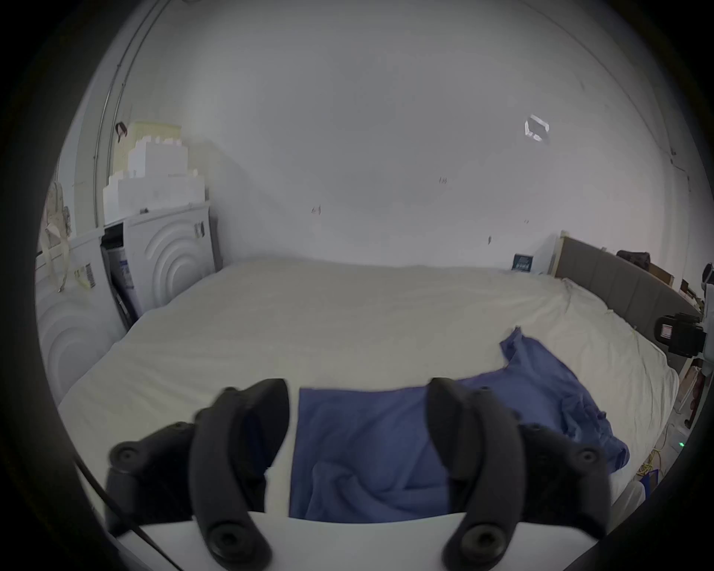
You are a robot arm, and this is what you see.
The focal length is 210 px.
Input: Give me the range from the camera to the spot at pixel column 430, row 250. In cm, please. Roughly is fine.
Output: That's 110 centimetres.
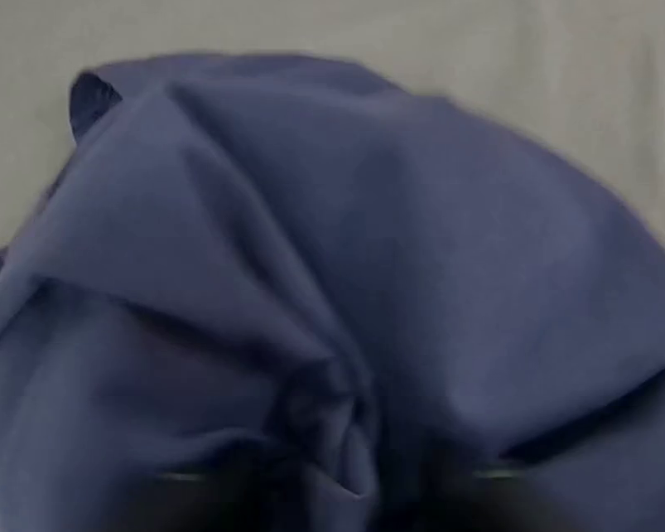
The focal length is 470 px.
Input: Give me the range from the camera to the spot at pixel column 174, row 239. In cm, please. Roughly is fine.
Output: That's 13 centimetres.
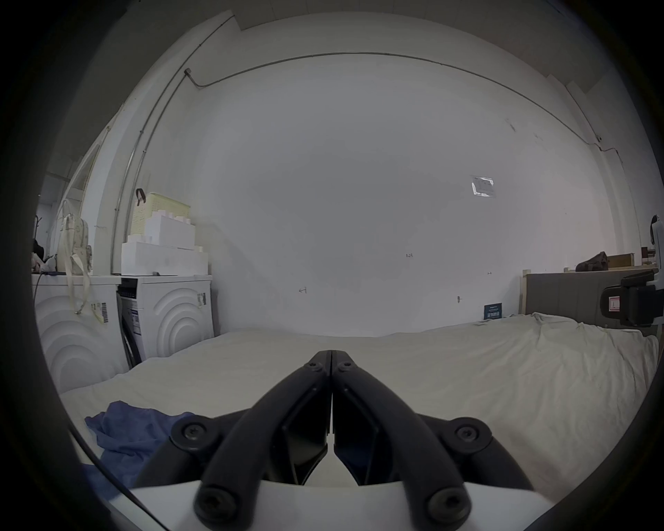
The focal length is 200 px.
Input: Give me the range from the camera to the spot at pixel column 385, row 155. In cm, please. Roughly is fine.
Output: That's 116 centimetres.
